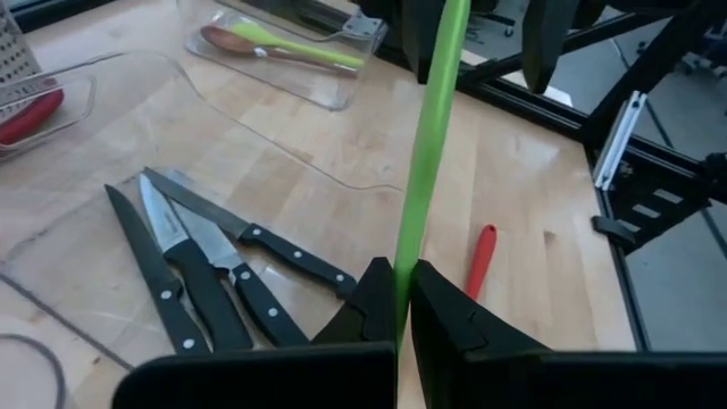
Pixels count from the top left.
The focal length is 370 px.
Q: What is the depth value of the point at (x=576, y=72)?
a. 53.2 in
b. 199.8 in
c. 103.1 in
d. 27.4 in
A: c
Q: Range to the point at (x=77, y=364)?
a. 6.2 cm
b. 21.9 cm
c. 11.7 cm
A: b
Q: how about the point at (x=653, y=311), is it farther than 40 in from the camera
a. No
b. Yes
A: b
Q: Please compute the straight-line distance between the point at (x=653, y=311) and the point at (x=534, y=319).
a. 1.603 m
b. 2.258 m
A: a
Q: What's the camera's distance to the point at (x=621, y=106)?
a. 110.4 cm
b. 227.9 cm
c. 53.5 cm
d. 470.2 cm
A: c
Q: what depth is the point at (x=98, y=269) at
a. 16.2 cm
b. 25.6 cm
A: b
